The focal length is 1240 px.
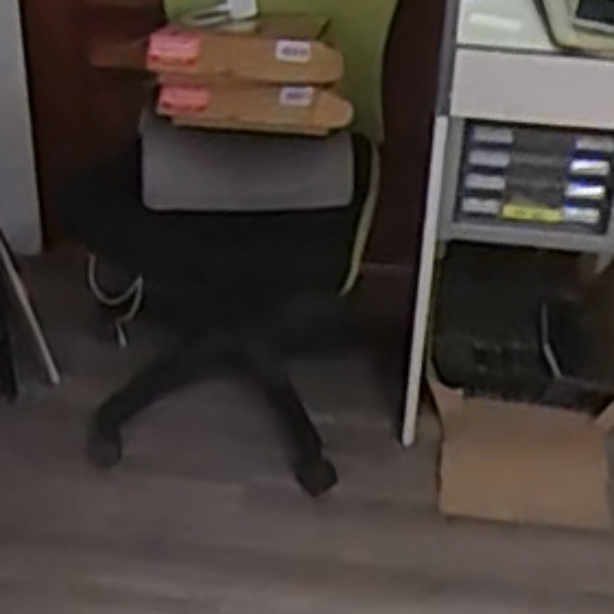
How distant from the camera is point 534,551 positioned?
6.305 ft

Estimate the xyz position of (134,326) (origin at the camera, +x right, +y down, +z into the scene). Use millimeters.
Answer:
(-289, 32, 2089)

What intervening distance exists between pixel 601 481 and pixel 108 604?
821 mm

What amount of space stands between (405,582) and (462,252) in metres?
0.532

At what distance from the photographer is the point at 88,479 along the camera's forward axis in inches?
74.10

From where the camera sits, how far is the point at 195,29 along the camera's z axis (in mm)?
1734

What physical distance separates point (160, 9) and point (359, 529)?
0.881 metres

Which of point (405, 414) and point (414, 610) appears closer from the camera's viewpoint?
point (414, 610)

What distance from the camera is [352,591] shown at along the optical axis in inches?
72.20

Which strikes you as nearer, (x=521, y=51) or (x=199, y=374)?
(x=521, y=51)

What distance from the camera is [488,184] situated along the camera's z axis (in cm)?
190.9

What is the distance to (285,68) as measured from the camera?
1715 mm

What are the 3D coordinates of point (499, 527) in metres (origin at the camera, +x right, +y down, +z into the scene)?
(0.304, 0.348, 1.961)

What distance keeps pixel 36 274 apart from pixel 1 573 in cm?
57.3

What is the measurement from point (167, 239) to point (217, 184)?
0.428 ft

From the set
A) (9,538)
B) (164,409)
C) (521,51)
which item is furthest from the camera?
(164,409)

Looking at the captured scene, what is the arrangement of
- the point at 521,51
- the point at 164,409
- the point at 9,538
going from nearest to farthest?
the point at 521,51 → the point at 9,538 → the point at 164,409

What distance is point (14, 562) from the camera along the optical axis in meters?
1.767

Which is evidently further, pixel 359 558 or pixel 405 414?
pixel 405 414

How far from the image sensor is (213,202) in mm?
1787

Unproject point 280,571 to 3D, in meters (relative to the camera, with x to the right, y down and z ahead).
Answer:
(-0.038, 0.389, 1.844)

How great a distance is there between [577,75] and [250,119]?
0.461m

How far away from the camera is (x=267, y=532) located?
1.889m
